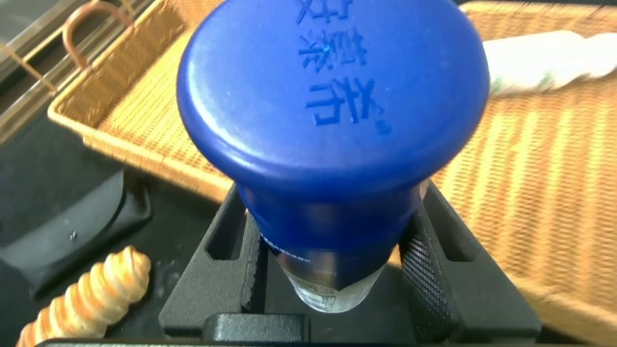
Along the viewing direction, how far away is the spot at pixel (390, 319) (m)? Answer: 0.273
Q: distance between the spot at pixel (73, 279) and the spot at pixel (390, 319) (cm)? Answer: 36.7
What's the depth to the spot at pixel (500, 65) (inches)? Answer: 12.7
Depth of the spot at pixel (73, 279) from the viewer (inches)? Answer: 14.6
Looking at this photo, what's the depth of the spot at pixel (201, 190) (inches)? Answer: 14.9
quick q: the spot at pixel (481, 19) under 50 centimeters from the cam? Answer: yes
